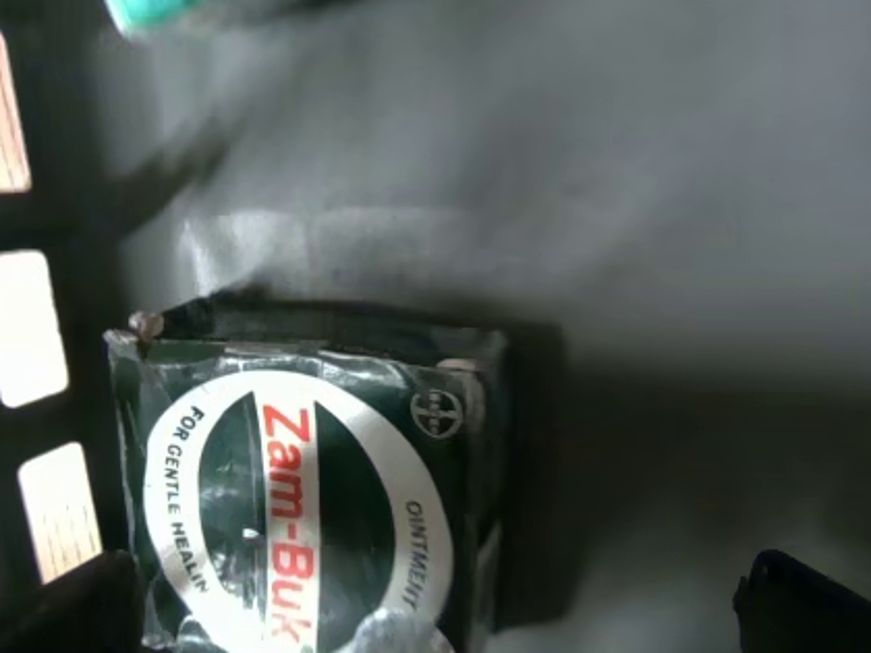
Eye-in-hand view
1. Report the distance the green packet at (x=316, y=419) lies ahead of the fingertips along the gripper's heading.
1.5 cm
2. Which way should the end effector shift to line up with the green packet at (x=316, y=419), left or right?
Left
